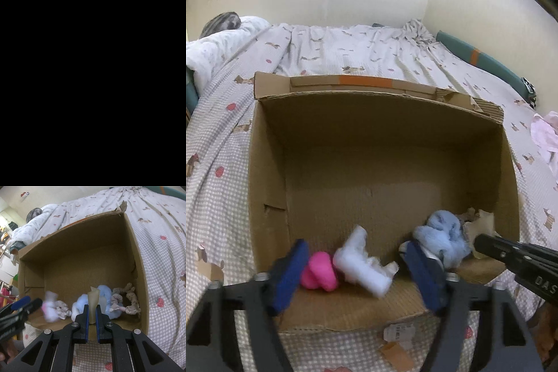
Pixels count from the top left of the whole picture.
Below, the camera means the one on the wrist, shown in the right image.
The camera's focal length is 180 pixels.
**Question:** Please report the distance between the lens and pixel [491, 100]. Answer in centimeters.
**Answer:** 63.3

**Question:** The fluffy white soft toy at [364, 267] is how far from the camera? Answer in centimeters.
**Answer:** 16.0

**Question:** camera to pixel [299, 212] distance pls
Answer in centimeters.
**Answer:** 19.8

**Question:** For the brown cardboard box at [267, 183] and pixel [435, 167], whose distance to the camera is larger?
**Answer:** pixel [435, 167]

